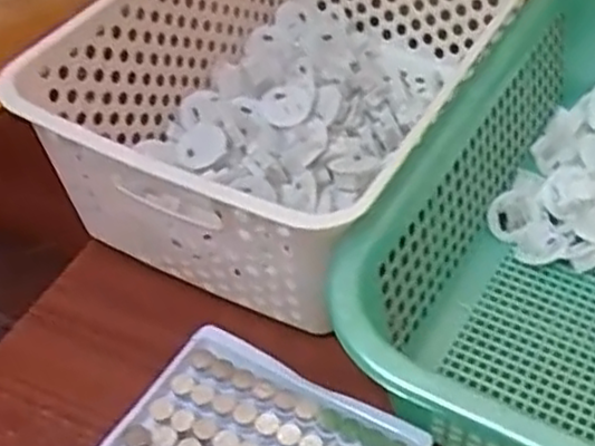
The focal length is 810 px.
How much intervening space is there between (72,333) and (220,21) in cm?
25.0

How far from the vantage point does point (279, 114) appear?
1.830 feet

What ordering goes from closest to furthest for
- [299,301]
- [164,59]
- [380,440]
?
[380,440]
[299,301]
[164,59]

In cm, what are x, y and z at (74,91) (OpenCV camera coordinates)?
(-12.8, -7.4, 50.4)

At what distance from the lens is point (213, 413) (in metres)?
0.381

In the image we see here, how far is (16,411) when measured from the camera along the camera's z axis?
0.445 m

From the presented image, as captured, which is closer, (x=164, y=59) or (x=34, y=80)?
(x=34, y=80)

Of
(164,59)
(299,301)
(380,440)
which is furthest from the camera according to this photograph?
(164,59)

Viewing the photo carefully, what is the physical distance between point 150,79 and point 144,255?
0.118 metres

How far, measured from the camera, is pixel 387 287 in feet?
1.324

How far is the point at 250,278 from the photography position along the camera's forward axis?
443mm

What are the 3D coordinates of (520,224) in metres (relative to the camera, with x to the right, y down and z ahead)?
(0.142, 0.001, 0.504)

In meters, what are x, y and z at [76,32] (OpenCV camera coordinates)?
(-0.125, -0.108, 0.504)

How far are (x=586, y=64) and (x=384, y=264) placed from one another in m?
0.283

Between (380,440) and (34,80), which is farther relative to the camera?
(34,80)

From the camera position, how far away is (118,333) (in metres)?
0.475

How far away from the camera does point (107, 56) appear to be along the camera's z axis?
519mm

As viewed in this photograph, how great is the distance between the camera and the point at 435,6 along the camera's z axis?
2.035 feet

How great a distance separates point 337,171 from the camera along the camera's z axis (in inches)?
20.51

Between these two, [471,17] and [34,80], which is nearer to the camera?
[34,80]

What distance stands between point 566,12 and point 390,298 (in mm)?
262

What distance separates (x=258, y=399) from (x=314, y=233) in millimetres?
84

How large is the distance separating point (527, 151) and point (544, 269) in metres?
0.097
